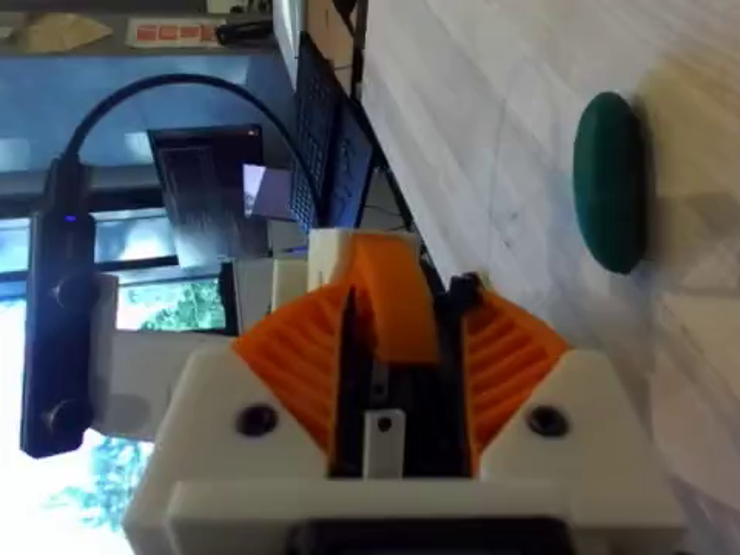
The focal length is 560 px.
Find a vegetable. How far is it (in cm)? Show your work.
Position in the image: (611, 182)
Opposite edges: (612, 91), (612, 272)
Apparent size = 272 - 91 = 181 px
True size ≈ 9.0 cm
Depth = focal length × true size / apparent size = 560 × 9.0 / 181 = 27.8 cm
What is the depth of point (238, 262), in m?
2.096
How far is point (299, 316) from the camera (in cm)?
17.3
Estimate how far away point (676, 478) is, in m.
0.284
